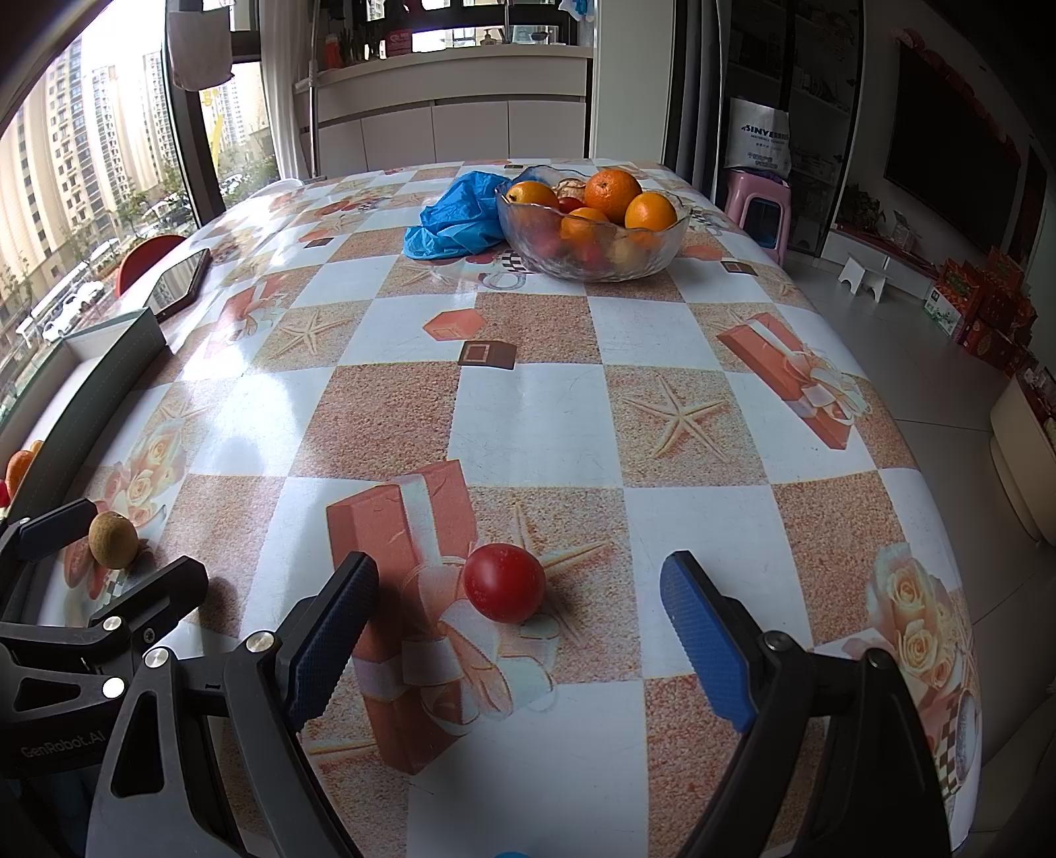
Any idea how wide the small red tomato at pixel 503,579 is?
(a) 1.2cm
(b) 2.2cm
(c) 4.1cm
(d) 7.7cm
b
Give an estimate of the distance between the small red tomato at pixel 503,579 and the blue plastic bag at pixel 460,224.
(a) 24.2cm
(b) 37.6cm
a
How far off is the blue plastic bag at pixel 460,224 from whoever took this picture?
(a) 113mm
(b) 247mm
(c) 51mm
b
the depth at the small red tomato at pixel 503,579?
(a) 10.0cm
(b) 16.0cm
a
